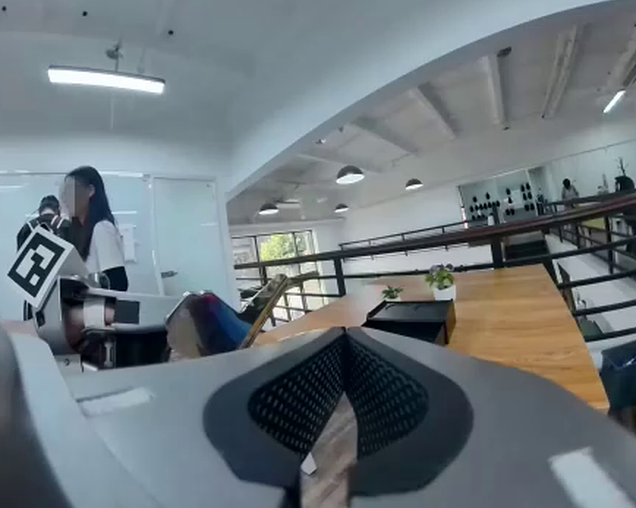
[request] Distance of the surface at (497, 138) relative to the black rectangular box at pixel (412, 319)?
[reply] 667 centimetres
[request] Distance of the surface at (453, 331) relative to the surface at (197, 237)?
[reply] 340 centimetres
[request] Distance of the surface at (342, 87) relative to the surface at (381, 133)?
[reply] 361 centimetres
